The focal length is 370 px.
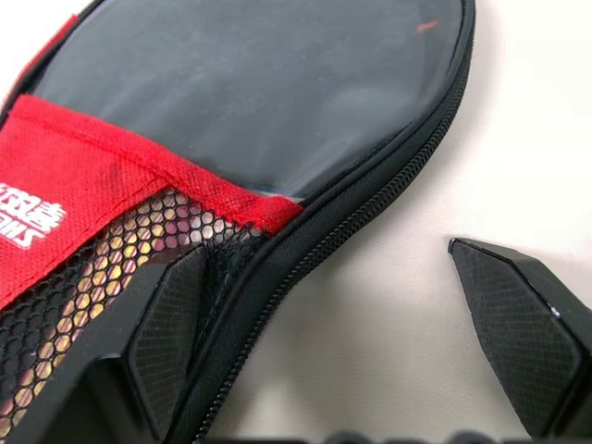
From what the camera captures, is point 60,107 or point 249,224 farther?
point 60,107

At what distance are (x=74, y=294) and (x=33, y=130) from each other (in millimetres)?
78

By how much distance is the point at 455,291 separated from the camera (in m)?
0.099

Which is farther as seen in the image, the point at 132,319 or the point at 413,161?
the point at 413,161

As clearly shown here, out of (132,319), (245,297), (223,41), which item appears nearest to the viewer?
(132,319)

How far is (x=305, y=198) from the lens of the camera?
9.5 centimetres

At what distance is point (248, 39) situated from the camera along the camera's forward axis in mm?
135

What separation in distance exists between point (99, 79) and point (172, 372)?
132mm

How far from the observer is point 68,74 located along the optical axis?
0.162 meters

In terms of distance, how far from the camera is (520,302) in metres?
0.072

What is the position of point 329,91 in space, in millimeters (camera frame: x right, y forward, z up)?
(12, 116, 42)

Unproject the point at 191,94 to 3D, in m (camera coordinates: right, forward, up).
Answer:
(-0.035, 0.128, 0.045)

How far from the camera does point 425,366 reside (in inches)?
3.66

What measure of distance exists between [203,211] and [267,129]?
0.034m

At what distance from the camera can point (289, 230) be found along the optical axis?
9.0 centimetres

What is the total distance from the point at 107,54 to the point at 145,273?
13.0 cm

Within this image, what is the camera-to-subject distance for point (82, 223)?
0.356 ft

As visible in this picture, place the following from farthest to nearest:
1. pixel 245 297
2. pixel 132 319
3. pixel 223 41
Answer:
pixel 223 41 → pixel 245 297 → pixel 132 319

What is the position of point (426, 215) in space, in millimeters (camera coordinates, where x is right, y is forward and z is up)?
(40, 108, 2)

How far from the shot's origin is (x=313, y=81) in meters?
0.120

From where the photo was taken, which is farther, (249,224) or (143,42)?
(143,42)

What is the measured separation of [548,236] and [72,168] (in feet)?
0.480

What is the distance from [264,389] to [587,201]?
0.339 ft
